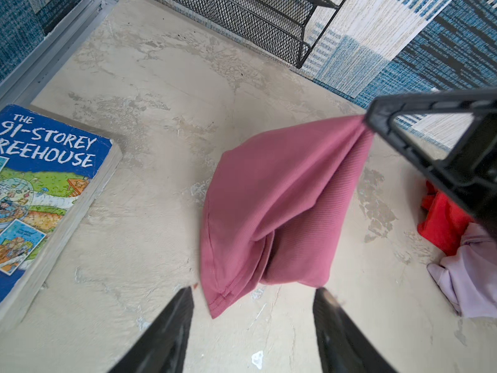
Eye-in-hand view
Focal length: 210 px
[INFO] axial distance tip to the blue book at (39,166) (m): 0.156
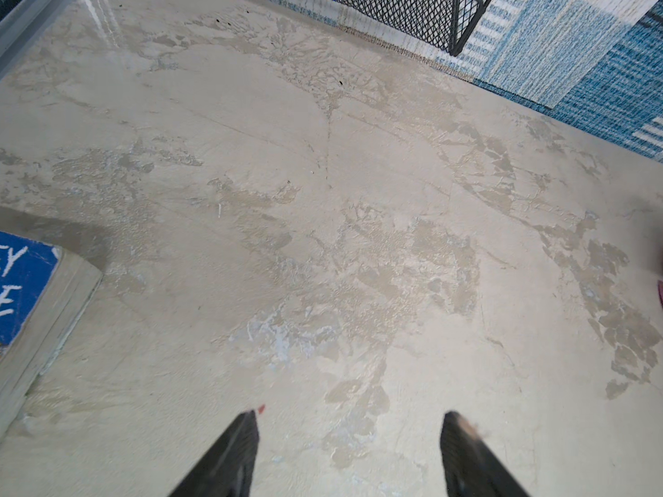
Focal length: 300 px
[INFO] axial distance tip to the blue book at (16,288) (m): 0.078
